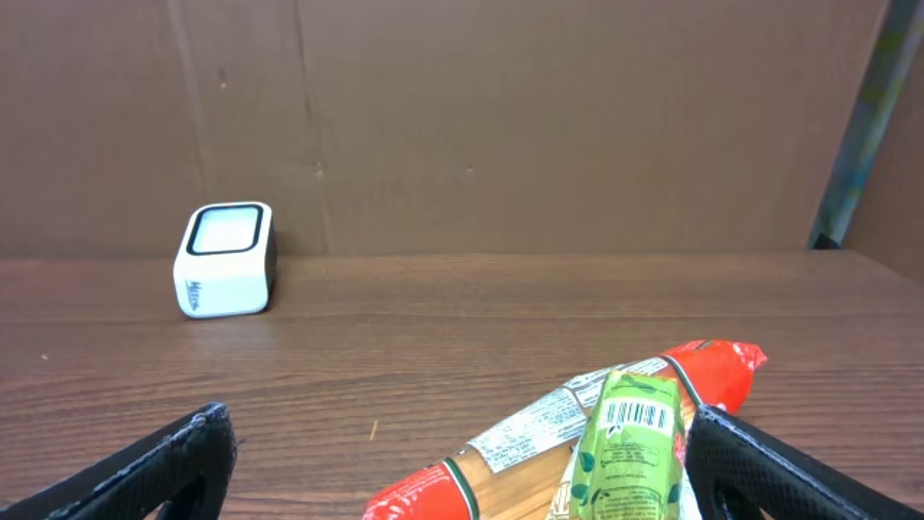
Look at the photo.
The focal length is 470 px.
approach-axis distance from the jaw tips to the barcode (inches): 4.5
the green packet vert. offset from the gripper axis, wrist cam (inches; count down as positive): 4.0
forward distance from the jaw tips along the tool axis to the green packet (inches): 3.8
